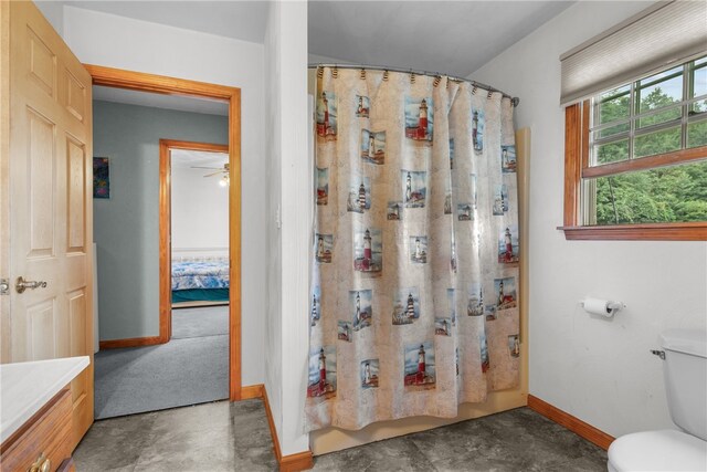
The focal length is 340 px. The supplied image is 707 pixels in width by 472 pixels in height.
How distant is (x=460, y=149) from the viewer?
2113mm

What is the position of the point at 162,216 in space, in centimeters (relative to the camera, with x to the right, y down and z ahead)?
(-204, -21, 368)

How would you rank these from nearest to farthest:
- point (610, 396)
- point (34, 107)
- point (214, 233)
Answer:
1. point (34, 107)
2. point (610, 396)
3. point (214, 233)

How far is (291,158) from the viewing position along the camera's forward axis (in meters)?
1.65

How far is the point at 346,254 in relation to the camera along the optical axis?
6.02 feet

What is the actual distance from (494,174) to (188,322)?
4.15 m

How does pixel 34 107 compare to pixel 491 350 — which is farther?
pixel 491 350

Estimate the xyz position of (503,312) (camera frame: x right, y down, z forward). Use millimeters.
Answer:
(1002, 510, 2301)

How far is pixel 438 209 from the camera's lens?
2.02 m

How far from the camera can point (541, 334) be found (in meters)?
2.27

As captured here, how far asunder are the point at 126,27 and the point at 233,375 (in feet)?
8.07

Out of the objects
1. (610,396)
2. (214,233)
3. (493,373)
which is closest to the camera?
(610,396)

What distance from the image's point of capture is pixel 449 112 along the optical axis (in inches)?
82.4

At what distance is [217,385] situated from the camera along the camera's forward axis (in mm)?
2639

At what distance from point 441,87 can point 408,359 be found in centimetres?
158

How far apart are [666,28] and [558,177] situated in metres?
0.83

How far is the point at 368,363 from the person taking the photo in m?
1.87

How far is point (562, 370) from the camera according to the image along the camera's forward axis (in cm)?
213

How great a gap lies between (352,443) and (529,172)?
6.64 feet

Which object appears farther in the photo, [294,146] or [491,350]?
[491,350]

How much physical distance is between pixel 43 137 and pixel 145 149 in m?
2.25

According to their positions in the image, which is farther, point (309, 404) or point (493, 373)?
point (493, 373)

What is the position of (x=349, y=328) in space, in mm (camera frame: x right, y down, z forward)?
(-20, 491, 1816)
